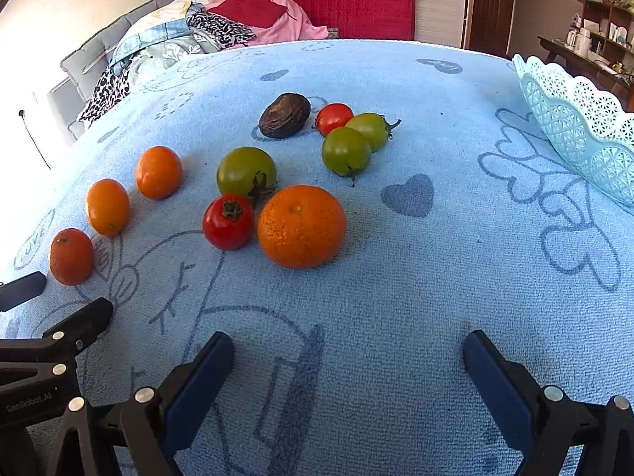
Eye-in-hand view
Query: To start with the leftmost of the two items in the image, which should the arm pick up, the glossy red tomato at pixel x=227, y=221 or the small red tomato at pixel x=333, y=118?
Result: The glossy red tomato
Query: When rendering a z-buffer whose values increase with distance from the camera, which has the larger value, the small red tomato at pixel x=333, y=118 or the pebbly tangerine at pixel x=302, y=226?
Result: The small red tomato
